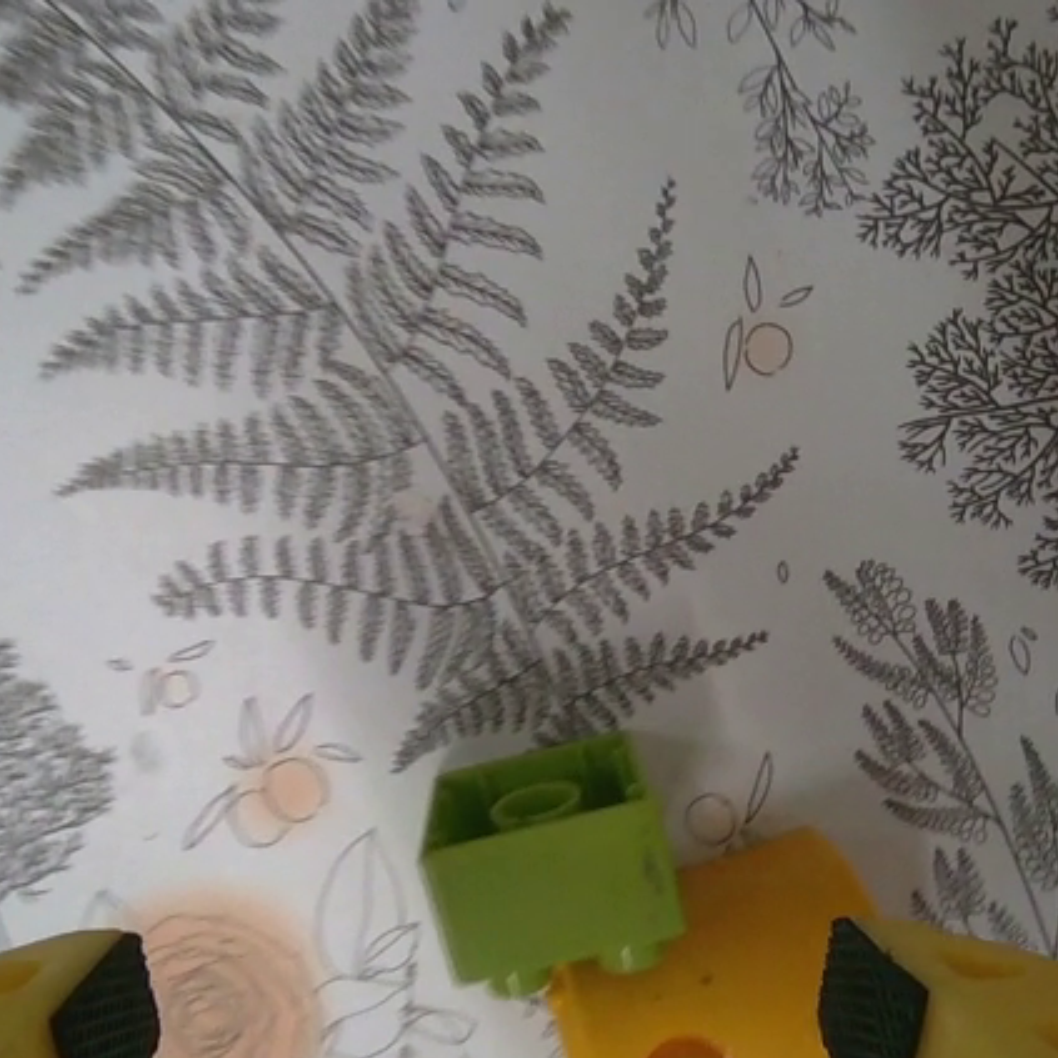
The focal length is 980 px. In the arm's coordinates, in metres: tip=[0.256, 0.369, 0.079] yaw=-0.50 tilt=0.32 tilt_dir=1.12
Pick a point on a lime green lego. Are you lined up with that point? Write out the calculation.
Lime green lego: at (549, 866)
Spot straight below the gripper: (487, 850)
Offset right in the image ~ 0.008 m
Offset up in the image ~ -0.002 m
Image right, in the arm's axes = (cos(yaw), sin(yaw)) = (cos(-0.50), sin(-0.50)) = (0.878, -0.479)
Image up, in the arm's axes = (-sin(yaw), cos(yaw)) = (0.479, 0.878)
Move = offset right * image right + offset up * image up = 0.008 * (0.878, -0.479) + (-0.002) * (0.479, 0.878) = (0.006, -0.006) m
Target = tip + move = (0.256, 0.369) + (0.006, -0.006) = (0.262, 0.363) m
Length of the move = sqrt(0.006**2 + (-0.006)**2) = 0.008 m
Lined up (within 0.02 m)? 0.008 < 0.02, so yes
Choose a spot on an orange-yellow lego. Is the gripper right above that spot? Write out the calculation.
Orange-yellow lego: at (719, 1029)
Spot straight below the gripper: (487, 850)
Offset right in the image ~ 0.031 m
Offset up in the image ~ -0.027 m
Image right, in the arm's axes = (cos(yaw), sin(yaw)) = (cos(-0.50), sin(-0.50)) = (0.878, -0.479)
Image up, in the arm's axes = (-sin(yaw), cos(yaw)) = (0.479, 0.878)
Move = offset right * image right + offset up * image up = 0.031 * (0.878, -0.479) + (-0.027) * (0.479, 0.878) = (0.014, -0.039) m
Target = tip + move = (0.256, 0.369) + (0.014, -0.039) = (0.270, 0.330) m
Length of the move = sqrt(0.014**2 + (-0.039)**2) = 0.041 m
Lined up (within 0.02 m)? 0.041 >= 0.02, so no
